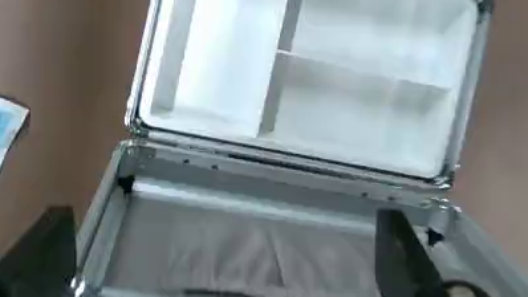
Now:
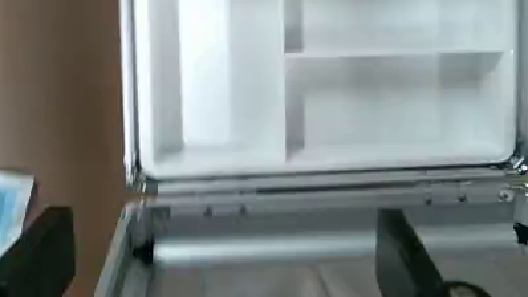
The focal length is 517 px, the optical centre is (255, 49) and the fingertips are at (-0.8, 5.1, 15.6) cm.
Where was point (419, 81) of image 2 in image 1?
[379, 98]
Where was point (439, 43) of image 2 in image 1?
[401, 71]
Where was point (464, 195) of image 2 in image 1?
[394, 196]
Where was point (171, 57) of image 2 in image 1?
[183, 31]
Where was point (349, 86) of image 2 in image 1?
[322, 89]
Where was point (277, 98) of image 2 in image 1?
[262, 85]
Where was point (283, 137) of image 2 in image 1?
[258, 117]
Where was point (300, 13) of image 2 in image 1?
[295, 20]
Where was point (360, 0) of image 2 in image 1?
[346, 21]
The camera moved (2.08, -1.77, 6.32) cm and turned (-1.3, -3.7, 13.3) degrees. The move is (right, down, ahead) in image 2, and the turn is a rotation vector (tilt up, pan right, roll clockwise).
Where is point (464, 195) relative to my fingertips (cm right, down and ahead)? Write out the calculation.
Match in image 1: (394, 196)
Lens distortion: small
Corrected for the turn = (394, 196) rotated by (1.3, 3.7, -13.3) degrees = (459, 146)
Shift in y = 146 - 195 = -49 px
Pixels from centre = 146 - 49 = 97 px
Depth = (focal length * move down - pixels from centre * move ahead) / shift = (517 * (-1.77) - 97 * 6.32) / (-49) = (-915.09 - 613.04) / (-49) = -1528.13 / (-49) = 31.2 cm
Right of the camera = (x - centre x) * depth / focal length = (464 - 255) * 31.2 / 517 = 12.6 cm
Down from the camera = (y - centre y) * depth / focal length = (195 - 49) * 31.2 / 517 = 8.8 cm
From the fingertips = (right, down, depth) - fingertips = (12.6, 8.8, 31.2) - (-0.8, 5.1, 15.6) = (13.4, 3.7, 15.6) cm
Between the fingers? no
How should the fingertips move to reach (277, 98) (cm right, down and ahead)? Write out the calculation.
Match in image 1: (262, 85)
Lens distortion: small
Corrected for the turn = (262, 85) rotated by (1.3, 3.7, -13.3) degrees = (302, 67)
Shift in y = 67 - 98 = -31 px
Pixels from centre = 67 - 49 = 18 px
Depth = (focal length * move down - pixels from centre * move ahead) / shift = (517 * (-1.77) - 18 * 6.32) / (-31) = (-915.09 - 113.76) / (-31) = -1028.85 / (-31) = 33.2 cm
Right of the camera = (x - centre x) * depth / focal length = (277 - 255) * 33.2 / 517 = 1.4 cm
Down from the camera = (y - centre y) * depth / focal length = (98 - 49) * 33.2 / 517 = 3.1 cm
From the fingertips = (right, down, depth) - fingertips = (1.4, 3.1, 33.2) - (-0.8, 5.1, 15.6) = (2.2, -2.0, 17.6) cm
Between the fingers? no
